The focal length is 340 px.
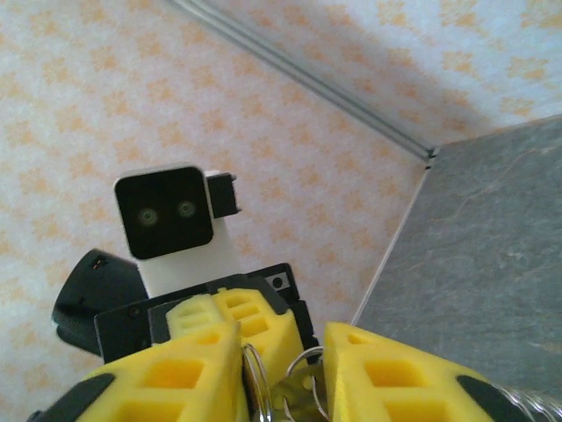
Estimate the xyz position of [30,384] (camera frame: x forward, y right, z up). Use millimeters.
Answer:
(692, -516, -358)

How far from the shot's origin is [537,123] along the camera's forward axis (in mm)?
529

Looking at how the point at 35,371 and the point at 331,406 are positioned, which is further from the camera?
the point at 35,371

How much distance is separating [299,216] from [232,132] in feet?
0.790

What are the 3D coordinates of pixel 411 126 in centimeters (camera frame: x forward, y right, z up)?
(77.2, 28.6, 18.5)

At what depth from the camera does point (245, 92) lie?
752 mm

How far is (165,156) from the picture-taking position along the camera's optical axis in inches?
28.55

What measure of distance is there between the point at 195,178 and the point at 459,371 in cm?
13.6

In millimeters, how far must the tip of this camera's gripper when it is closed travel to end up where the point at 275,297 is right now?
47

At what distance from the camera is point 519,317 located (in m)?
0.406

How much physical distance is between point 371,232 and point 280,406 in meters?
0.755

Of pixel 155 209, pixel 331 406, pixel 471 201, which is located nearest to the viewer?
pixel 331 406

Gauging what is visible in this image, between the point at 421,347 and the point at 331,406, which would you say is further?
the point at 421,347

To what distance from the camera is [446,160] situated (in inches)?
27.93

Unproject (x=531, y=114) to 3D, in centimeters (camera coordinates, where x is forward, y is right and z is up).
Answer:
(53.7, 39.0, 14.7)

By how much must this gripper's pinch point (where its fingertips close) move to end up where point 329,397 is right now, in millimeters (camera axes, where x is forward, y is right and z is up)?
(-4, 11, -14)

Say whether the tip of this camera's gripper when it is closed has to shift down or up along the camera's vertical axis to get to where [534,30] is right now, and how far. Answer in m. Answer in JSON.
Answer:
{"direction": "up", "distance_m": 0.245}

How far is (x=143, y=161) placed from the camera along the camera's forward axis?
0.717m

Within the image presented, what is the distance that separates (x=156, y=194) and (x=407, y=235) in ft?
2.068

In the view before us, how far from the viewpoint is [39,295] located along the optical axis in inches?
27.07

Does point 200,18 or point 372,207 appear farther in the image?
point 372,207

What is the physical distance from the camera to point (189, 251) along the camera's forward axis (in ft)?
0.568

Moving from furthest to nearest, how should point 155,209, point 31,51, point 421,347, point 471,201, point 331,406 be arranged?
point 31,51 → point 471,201 → point 421,347 → point 155,209 → point 331,406

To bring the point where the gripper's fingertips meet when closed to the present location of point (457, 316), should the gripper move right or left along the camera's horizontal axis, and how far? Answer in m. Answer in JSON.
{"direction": "right", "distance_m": 0.248}

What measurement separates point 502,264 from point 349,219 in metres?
0.381

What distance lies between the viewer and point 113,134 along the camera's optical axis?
70.4 centimetres
